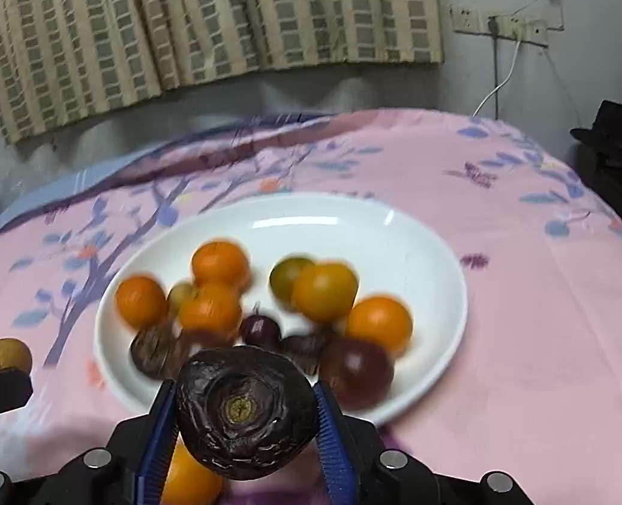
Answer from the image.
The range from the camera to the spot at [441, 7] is 33.6 inches.
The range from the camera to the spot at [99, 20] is 30.1 inches.
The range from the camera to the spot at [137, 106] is 39.7 inches.
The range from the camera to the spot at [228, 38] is 32.2 inches.
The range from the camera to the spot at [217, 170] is 21.5 inches.
